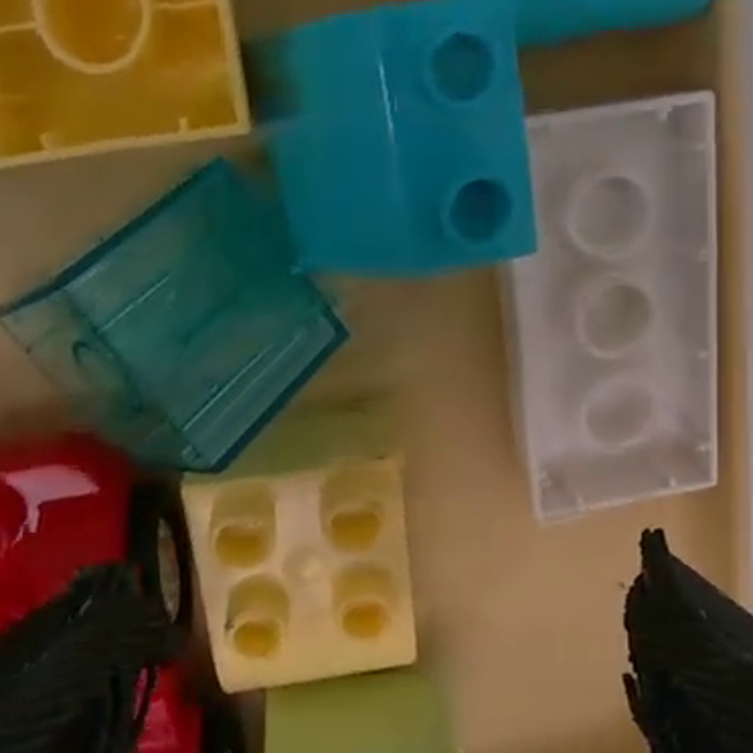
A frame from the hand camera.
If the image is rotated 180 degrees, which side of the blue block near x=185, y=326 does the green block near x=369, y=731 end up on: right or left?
left
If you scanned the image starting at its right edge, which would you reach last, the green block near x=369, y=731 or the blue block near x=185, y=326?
the blue block
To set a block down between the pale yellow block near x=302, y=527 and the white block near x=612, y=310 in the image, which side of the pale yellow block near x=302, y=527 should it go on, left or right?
right
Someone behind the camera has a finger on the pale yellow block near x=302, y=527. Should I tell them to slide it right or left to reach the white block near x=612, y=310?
right
